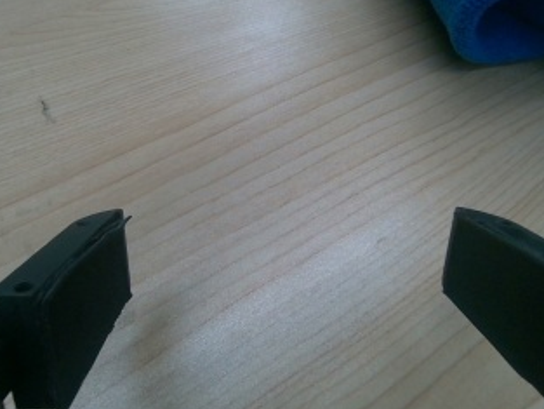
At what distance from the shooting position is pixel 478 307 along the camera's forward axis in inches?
3.37

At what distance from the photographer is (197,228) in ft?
0.428

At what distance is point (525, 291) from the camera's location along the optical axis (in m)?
0.073

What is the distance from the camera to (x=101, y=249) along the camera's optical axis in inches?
2.95

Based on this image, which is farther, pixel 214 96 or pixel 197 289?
pixel 214 96

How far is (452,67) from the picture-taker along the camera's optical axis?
184 millimetres

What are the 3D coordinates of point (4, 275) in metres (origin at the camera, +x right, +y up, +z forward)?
(-0.087, -0.023, 0.117)

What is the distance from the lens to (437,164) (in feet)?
0.499

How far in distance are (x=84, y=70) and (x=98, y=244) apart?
13.0 centimetres

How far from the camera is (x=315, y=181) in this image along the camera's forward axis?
0.144m

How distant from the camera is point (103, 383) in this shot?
103 mm

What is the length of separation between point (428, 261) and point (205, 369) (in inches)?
3.14

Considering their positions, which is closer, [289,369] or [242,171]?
[289,369]

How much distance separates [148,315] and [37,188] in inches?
2.64

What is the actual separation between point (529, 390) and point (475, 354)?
0.051 ft

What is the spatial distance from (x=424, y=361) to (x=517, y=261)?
2.03 inches

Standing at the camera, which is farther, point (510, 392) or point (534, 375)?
point (510, 392)

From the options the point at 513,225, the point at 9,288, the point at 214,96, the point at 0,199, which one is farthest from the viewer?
the point at 214,96

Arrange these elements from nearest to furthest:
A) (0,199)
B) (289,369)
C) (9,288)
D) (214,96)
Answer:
(9,288), (289,369), (0,199), (214,96)

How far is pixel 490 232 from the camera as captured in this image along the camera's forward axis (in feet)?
0.264

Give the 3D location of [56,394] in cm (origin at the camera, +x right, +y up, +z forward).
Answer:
(-3.6, -3.2, 6.0)

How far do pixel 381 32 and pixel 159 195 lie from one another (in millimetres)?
141

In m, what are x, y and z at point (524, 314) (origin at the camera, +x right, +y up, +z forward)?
(0.047, -0.021, 0.074)
